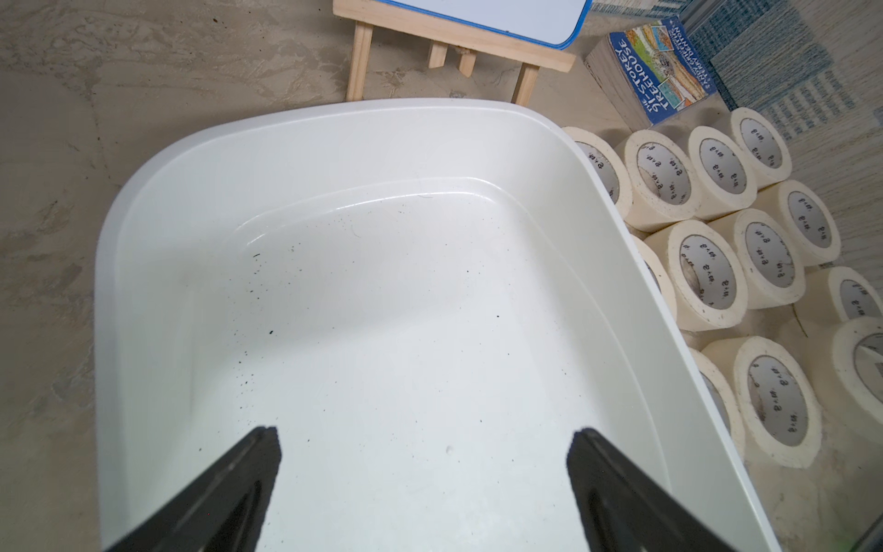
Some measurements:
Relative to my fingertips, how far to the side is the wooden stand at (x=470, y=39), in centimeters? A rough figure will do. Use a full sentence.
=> Relative to the jaws, the side-to-side position of the wooden stand at (x=470, y=39) is 4 centimeters right.
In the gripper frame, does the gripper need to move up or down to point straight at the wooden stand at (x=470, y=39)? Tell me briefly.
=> Move the gripper up.
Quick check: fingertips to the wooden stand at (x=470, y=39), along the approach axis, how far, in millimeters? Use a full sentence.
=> The approach-axis offset between the TCP and the wooden stand at (x=470, y=39) is 246 millimeters.
